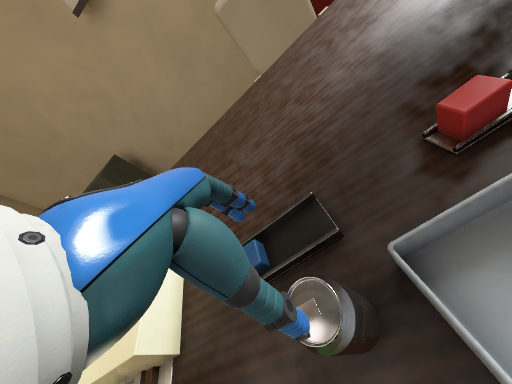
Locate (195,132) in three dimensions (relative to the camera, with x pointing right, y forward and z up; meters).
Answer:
(-0.754, 2.392, 0.741)

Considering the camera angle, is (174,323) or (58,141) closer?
(174,323)

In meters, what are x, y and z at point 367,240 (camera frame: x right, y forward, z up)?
(0.152, 0.262, -0.066)

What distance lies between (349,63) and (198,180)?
0.570m

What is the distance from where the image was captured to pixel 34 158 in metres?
2.156

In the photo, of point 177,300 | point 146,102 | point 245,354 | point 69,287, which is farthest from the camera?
point 146,102

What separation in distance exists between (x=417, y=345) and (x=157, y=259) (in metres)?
0.261

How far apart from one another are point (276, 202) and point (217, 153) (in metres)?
0.431

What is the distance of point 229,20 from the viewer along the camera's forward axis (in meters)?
1.090

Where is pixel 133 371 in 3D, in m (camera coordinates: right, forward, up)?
(-0.234, 0.366, -0.343)

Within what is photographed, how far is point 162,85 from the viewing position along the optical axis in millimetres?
2011

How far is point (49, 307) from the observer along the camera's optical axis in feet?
0.123

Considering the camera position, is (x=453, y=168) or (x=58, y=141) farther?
(x=58, y=141)

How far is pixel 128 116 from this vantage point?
6.937 feet

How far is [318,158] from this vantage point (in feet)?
1.302

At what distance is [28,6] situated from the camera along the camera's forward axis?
4.899 feet

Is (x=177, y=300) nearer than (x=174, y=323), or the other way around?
(x=174, y=323)

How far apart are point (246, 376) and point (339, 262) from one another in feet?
0.687

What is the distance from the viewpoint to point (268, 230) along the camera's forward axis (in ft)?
1.206

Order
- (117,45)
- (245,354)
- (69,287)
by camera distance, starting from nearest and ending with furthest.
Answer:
(69,287) < (245,354) < (117,45)

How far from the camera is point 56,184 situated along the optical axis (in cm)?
239.1

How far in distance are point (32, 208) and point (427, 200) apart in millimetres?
3819

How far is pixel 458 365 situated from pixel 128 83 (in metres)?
2.609
